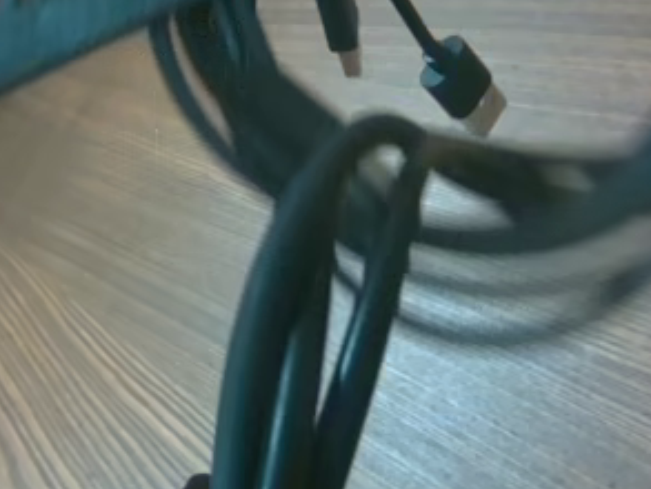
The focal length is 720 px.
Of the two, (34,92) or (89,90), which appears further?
(34,92)

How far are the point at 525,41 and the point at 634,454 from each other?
0.726 ft

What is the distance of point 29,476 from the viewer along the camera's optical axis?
457 millimetres

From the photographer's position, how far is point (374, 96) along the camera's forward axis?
0.444 metres

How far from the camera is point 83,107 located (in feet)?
2.079

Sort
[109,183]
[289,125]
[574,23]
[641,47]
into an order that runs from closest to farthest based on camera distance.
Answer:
[289,125], [641,47], [574,23], [109,183]

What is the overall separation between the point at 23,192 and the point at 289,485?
61.5 centimetres

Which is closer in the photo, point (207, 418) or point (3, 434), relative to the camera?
point (207, 418)

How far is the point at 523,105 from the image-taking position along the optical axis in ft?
1.263

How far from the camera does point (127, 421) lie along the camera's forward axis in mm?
432

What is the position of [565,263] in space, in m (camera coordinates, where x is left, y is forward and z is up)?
(-0.105, 0.335, -0.008)

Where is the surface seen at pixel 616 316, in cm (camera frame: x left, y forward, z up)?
(-11.9, 31.4, -3.0)

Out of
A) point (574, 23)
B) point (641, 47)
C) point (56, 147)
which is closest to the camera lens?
point (641, 47)

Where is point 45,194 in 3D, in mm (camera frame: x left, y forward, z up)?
(245, 603, 44)

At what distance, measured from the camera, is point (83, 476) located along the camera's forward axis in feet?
1.417

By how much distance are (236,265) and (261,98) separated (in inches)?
12.43

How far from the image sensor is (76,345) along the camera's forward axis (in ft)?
1.612

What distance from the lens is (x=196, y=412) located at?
16.02 inches

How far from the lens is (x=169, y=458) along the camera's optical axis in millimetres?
403

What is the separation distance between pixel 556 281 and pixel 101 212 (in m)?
0.350

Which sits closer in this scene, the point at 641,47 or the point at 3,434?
the point at 641,47

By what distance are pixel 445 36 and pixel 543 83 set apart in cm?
7.7

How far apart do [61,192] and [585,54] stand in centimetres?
41.6
